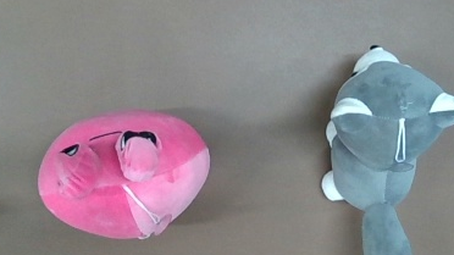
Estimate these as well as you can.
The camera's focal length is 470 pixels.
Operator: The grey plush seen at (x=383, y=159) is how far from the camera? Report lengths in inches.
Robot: 19.6in
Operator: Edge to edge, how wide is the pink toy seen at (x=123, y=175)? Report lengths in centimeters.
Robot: 17.3cm
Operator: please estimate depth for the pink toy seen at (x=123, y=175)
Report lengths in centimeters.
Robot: 44.7cm
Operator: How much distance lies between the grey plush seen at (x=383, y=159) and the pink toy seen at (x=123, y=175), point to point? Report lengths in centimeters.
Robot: 26.5cm
